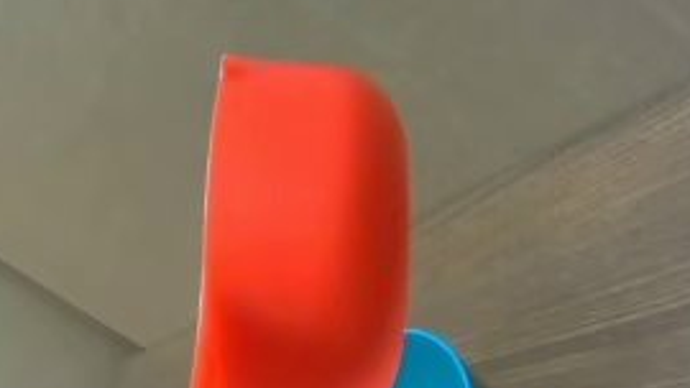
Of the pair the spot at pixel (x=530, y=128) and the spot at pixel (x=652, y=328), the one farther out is the spot at pixel (x=530, y=128).
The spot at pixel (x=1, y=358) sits 982 millimetres from the camera.
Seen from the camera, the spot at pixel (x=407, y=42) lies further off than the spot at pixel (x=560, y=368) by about 92 millimetres.
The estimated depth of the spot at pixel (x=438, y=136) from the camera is 606 millimetres.
